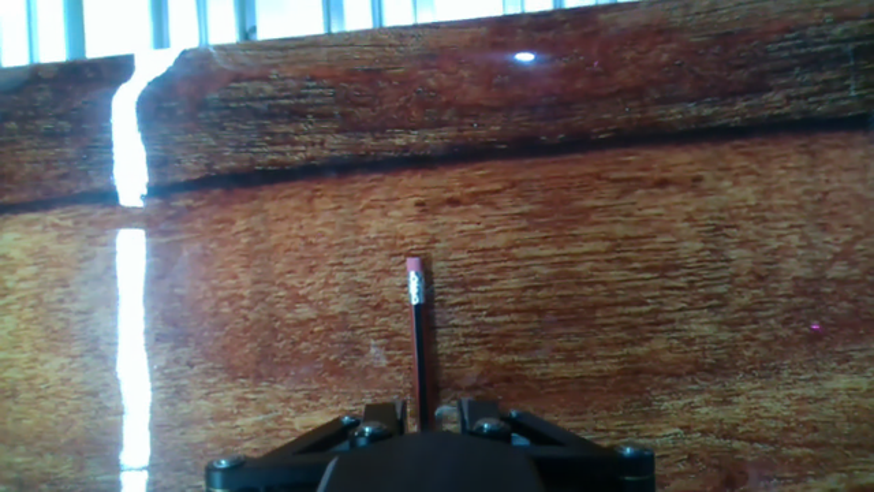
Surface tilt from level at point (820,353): 0 degrees
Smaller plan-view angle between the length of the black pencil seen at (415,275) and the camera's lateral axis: 87 degrees
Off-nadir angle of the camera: 4 degrees
